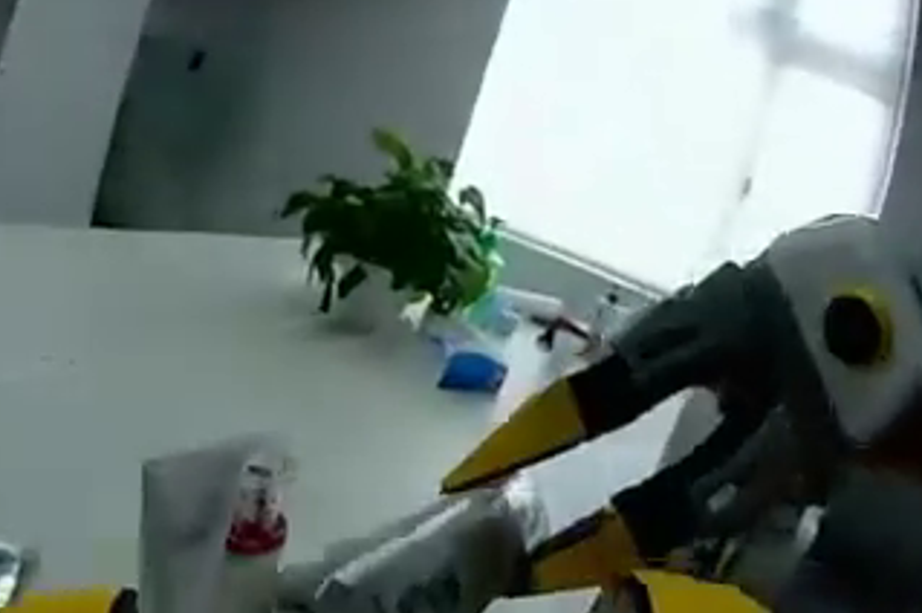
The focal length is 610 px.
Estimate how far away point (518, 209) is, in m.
2.576
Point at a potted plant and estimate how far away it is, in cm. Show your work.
Pixel: (391, 241)
Edges: (346, 180), (447, 313)
Apparent span = √((447 − 346)² + (313 − 180)²) = 167 px
True span ≈ 31.9 cm
Depth = focal length × true span ÷ apparent span = 610 × 31.9 ÷ 167 = 116.5 cm
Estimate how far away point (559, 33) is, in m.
2.409
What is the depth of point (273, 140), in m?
3.136
